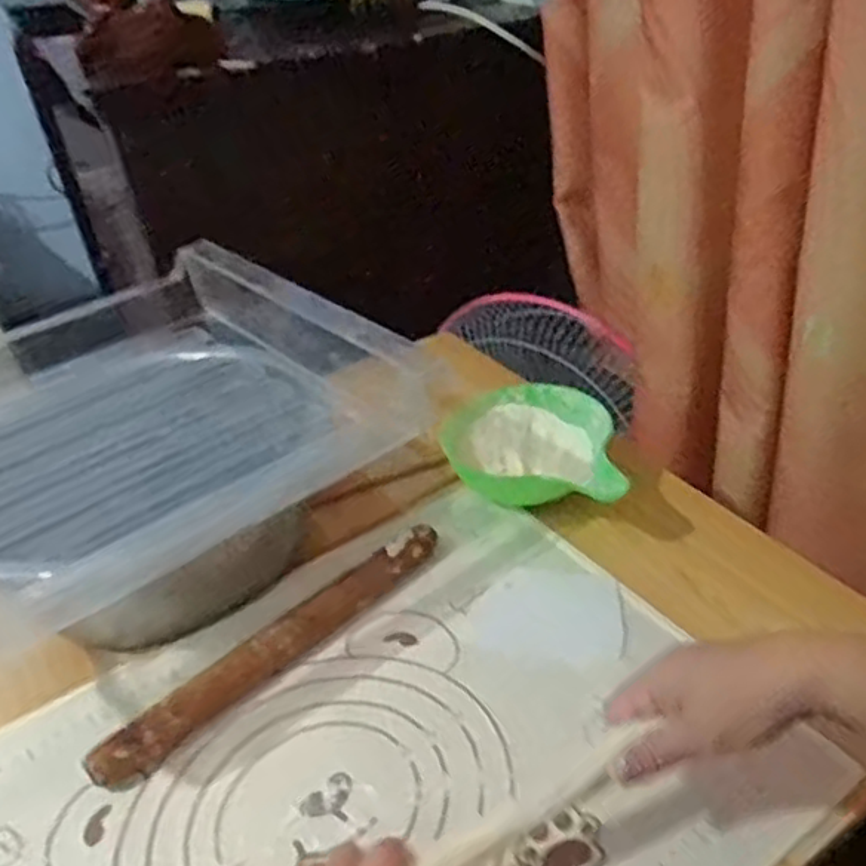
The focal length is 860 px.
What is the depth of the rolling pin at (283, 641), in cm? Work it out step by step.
Endpoints: (92, 782), (435, 533)
Physical size ≈ 30.3 cm
Size in the image = √((435 - 92)² + (782 - 533)²) = 424 px
Depth = focal length × physical size / size in the image = 860 × 30.3 / 424 = 61.5 cm
